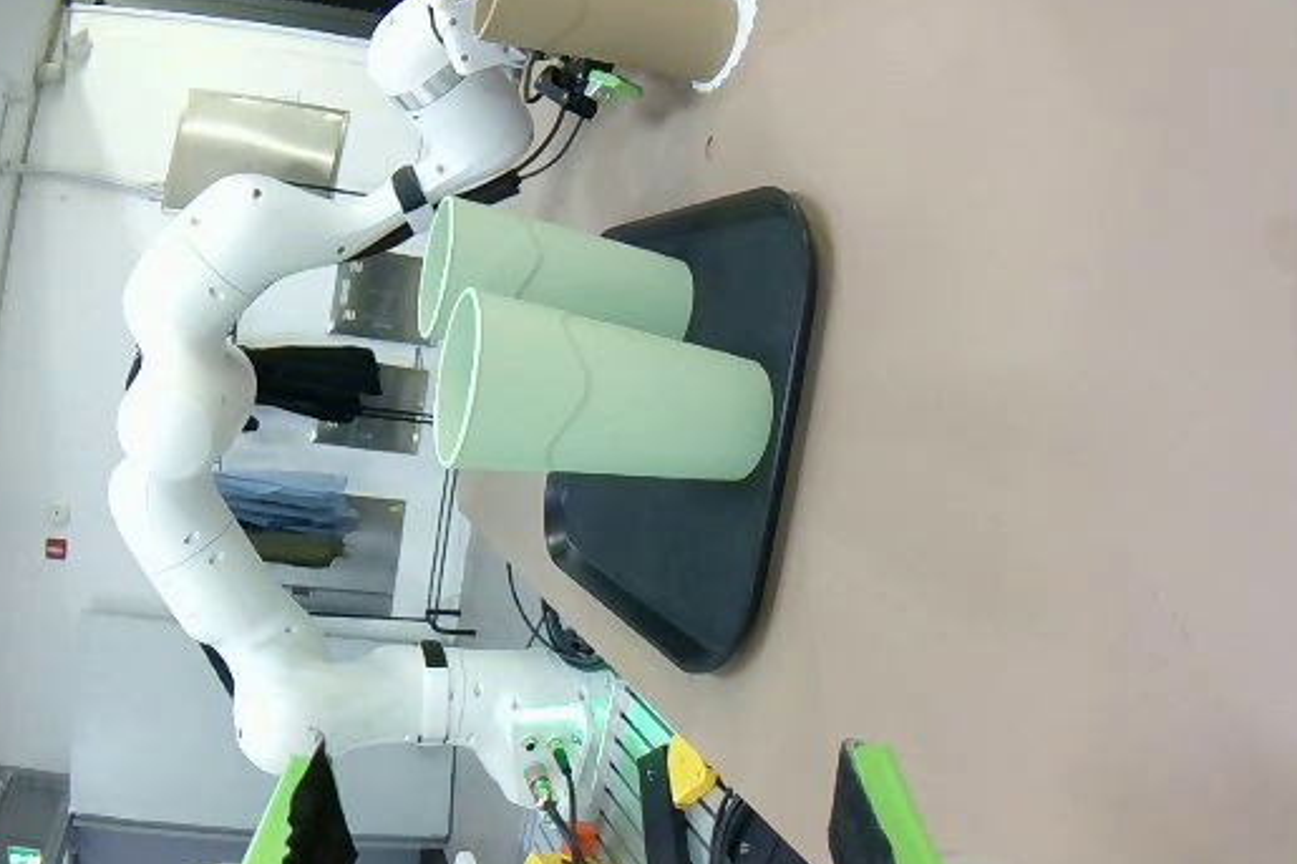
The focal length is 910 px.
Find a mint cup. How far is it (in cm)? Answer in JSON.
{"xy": [504, 253], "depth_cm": 49.3}
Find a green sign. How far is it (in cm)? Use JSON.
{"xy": [23, 857], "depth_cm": 373.6}
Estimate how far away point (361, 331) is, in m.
4.122
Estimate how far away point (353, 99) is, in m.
3.977
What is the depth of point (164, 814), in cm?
429.0
